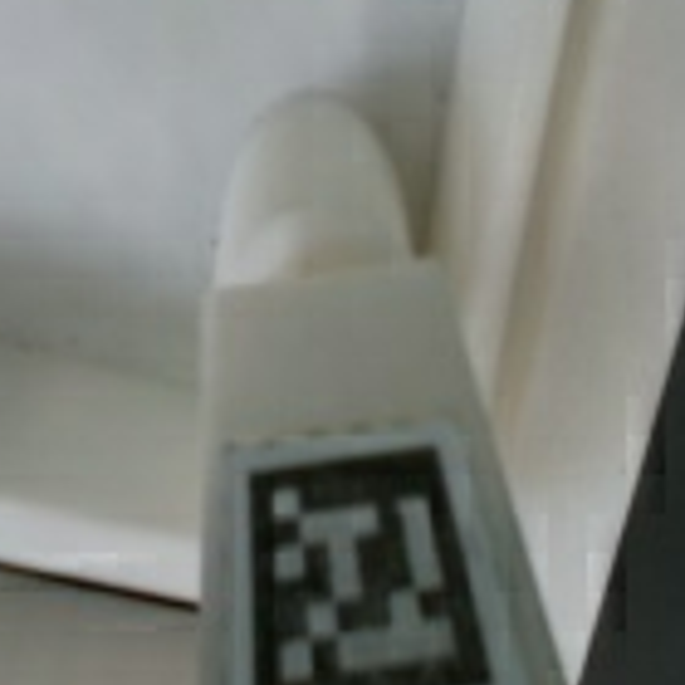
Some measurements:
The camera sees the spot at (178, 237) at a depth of 133 millimetres.
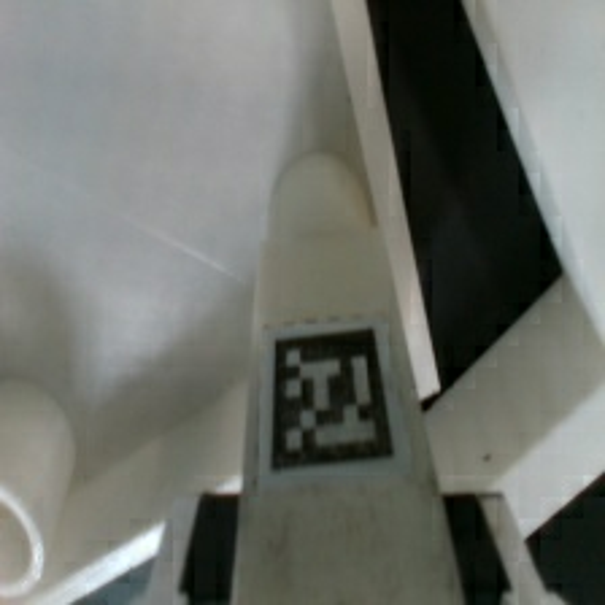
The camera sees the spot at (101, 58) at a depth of 108 millimetres.
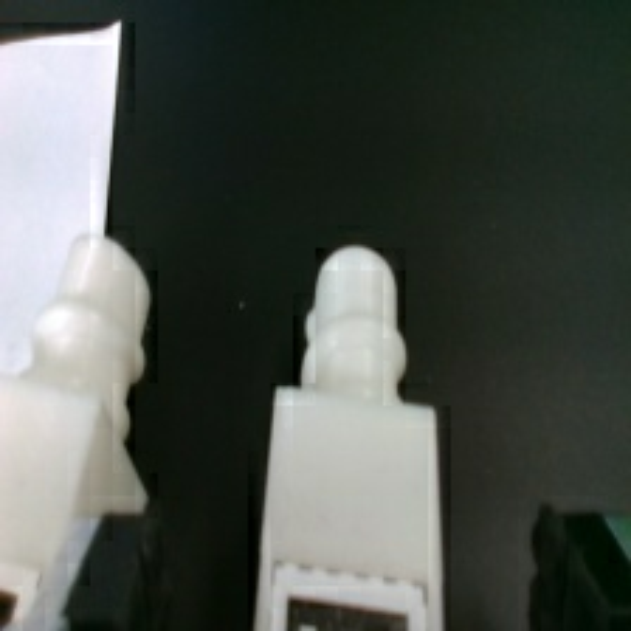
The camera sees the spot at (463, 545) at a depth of 105 millimetres.
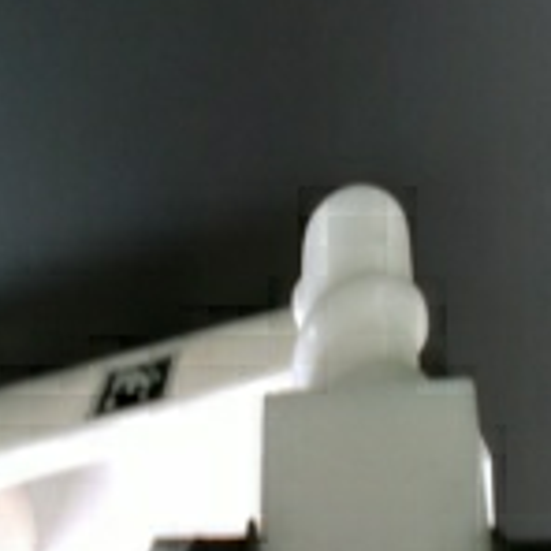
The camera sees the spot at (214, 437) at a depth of 205 millimetres.
